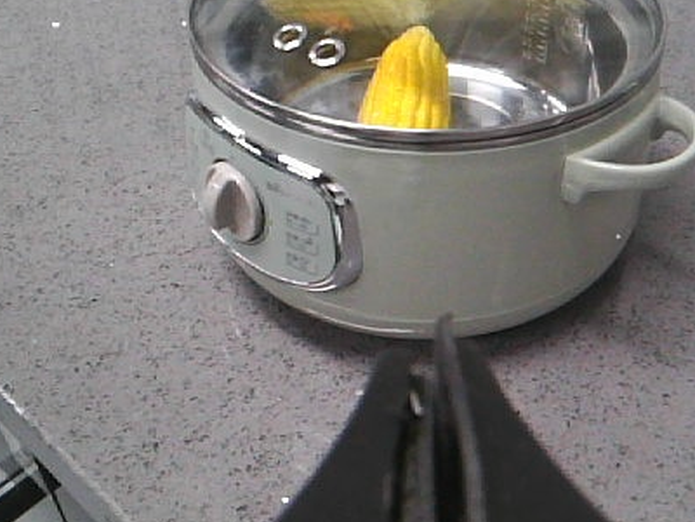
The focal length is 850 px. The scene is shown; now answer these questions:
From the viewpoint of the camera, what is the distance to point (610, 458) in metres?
0.39

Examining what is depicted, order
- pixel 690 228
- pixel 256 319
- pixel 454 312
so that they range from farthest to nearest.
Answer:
pixel 690 228, pixel 256 319, pixel 454 312

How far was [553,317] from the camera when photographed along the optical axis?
452 millimetres

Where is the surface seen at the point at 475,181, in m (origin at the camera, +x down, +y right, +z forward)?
(-0.032, 0.053, 0.348)

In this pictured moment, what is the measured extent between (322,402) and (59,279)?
17.2 centimetres

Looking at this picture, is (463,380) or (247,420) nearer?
(463,380)

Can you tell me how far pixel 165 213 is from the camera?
52.8 cm

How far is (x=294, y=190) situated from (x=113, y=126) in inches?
10.92

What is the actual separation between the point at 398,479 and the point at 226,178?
31.6 centimetres

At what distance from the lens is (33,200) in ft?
1.77

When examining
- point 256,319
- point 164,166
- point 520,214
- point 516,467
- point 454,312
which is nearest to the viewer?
point 516,467

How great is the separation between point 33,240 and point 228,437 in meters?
0.19

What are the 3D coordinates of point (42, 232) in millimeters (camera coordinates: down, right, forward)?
(-18, -177, 519)

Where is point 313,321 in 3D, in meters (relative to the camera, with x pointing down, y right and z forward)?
(0.031, -0.018, 0.458)

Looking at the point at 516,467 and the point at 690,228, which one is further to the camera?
the point at 690,228

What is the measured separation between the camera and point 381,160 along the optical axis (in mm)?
344

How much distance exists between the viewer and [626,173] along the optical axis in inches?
13.53

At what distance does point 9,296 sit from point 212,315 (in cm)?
11.2

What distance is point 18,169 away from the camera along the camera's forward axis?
56.5cm

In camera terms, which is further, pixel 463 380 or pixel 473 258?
pixel 473 258

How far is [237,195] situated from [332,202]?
52mm

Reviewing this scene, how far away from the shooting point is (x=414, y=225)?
1.191 feet

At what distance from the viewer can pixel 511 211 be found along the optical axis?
1.189 ft
